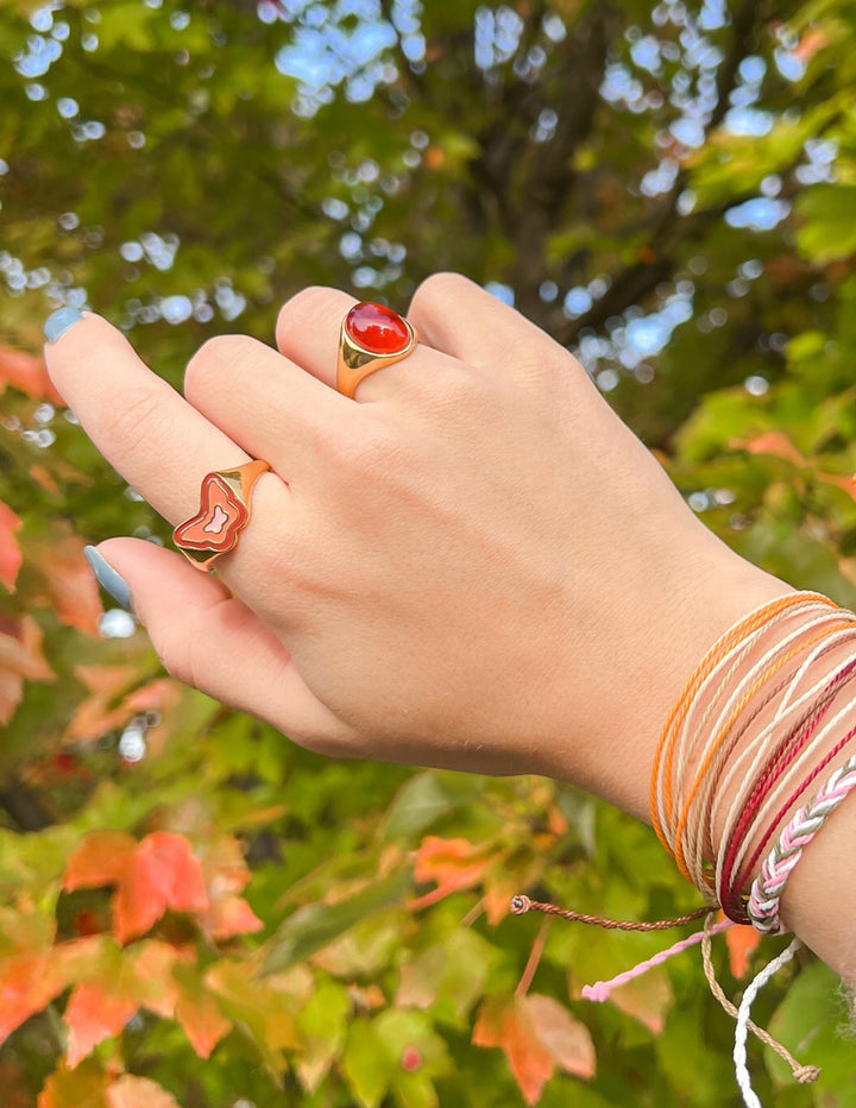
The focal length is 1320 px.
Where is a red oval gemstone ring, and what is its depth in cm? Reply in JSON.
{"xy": [371, 344], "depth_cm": 25.5}
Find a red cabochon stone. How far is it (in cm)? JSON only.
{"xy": [377, 328], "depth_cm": 25.6}
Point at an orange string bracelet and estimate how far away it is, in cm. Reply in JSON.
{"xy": [693, 690], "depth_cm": 23.0}
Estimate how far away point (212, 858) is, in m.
0.349
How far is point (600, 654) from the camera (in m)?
0.238
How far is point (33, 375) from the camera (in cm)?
36.5
